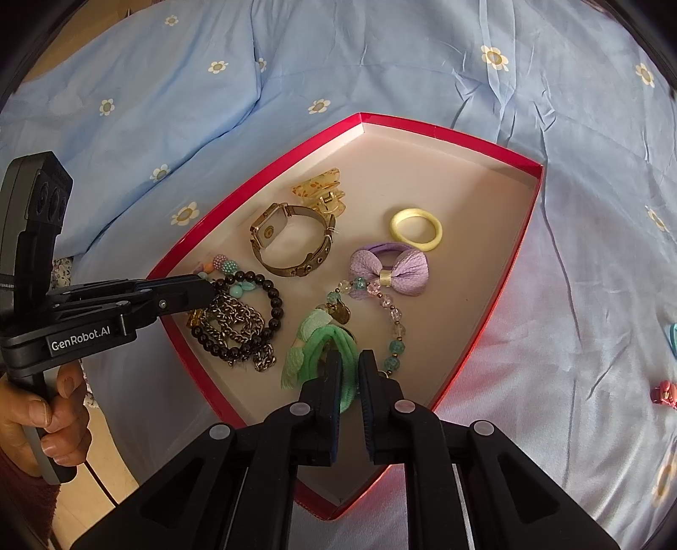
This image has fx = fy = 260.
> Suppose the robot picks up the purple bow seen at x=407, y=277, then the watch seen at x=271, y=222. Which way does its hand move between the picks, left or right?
left
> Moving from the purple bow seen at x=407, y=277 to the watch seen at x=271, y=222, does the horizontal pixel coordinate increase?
no
